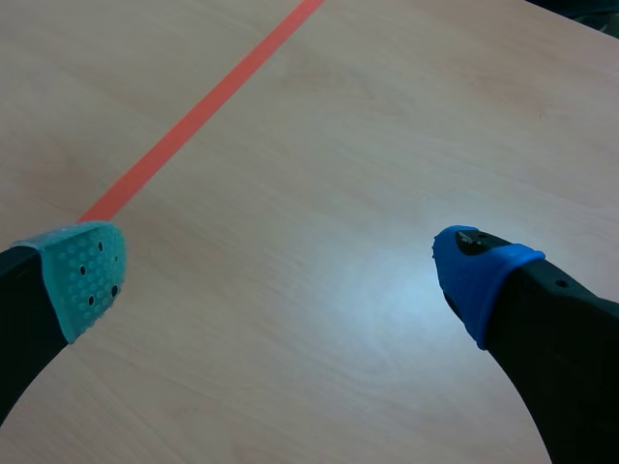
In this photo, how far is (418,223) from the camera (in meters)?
0.330

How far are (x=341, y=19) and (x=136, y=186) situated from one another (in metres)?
0.308

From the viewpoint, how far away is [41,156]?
31.7 cm

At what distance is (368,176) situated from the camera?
0.347m

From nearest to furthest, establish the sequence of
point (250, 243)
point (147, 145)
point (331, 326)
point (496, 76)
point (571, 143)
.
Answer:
point (331, 326) < point (250, 243) < point (147, 145) < point (571, 143) < point (496, 76)

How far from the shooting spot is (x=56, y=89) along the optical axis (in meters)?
0.351

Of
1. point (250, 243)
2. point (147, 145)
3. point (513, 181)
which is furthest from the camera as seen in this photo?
point (513, 181)

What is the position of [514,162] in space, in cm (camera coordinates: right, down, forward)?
(19.8, -6.7, 37.4)

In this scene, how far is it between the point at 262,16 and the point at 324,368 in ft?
1.267

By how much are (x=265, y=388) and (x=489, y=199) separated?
0.841 feet

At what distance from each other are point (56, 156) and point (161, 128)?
89 millimetres

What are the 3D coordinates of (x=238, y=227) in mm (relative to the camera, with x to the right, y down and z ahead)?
(-63, -2, 309)

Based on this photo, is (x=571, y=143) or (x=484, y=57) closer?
(x=571, y=143)

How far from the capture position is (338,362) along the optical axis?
0.270 metres

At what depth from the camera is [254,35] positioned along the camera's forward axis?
0.415 m

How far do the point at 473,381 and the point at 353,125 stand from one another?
24.8cm

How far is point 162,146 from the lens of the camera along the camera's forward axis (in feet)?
1.101

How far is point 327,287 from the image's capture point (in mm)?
295

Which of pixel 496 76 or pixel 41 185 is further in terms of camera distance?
pixel 496 76

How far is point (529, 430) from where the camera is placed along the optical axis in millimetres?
263

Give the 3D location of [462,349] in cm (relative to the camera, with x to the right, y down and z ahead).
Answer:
(11.1, 9.0, 28.4)

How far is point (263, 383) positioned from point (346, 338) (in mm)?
67

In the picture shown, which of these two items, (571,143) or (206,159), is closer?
(206,159)
